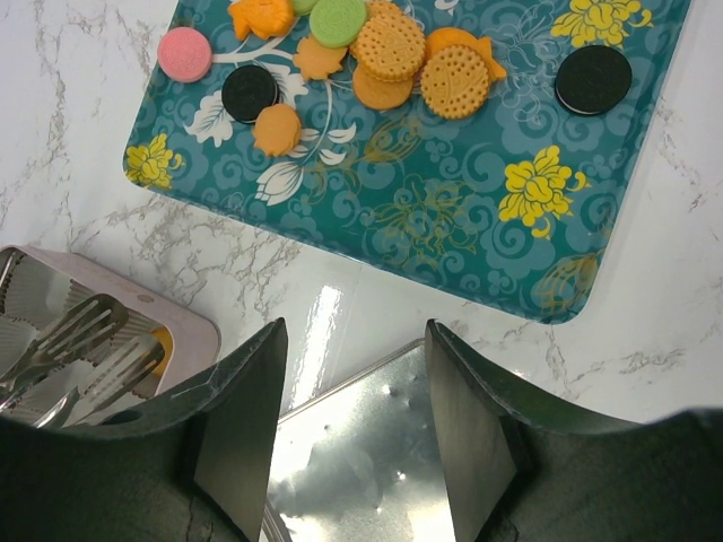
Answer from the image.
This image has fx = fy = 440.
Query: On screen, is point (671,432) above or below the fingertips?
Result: Below.
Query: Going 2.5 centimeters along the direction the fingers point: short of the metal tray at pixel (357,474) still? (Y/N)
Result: N.
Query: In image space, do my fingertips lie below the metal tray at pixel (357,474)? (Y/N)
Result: N.
